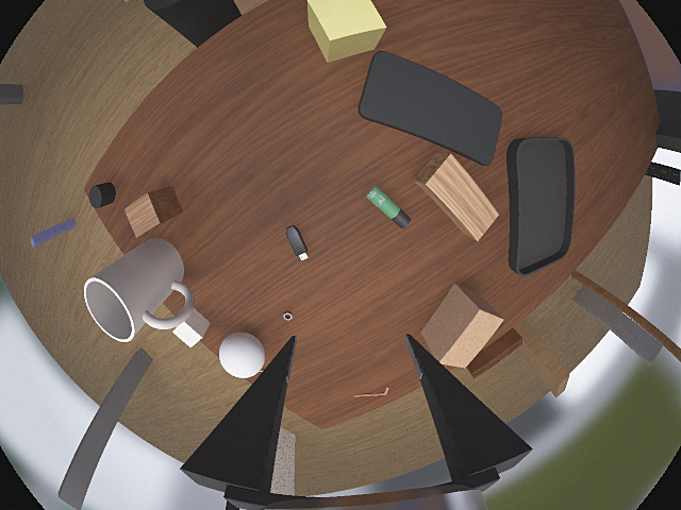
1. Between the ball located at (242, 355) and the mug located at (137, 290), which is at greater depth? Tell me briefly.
That would be the ball.
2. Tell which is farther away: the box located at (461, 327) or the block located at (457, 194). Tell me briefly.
I think the box.
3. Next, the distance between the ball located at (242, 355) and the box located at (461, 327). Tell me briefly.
Around 24.3 cm.
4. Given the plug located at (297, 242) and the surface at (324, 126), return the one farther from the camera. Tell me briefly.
It would be the plug located at (297, 242).
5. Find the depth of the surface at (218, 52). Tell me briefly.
Roughly 16.0 cm from the viewpoint.
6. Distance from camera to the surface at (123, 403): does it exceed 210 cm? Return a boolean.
False
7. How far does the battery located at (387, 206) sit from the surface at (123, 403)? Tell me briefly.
That's roughly 204.3 cm.
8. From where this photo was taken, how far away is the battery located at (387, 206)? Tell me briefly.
The camera is 22.3 cm from the battery located at (387, 206).
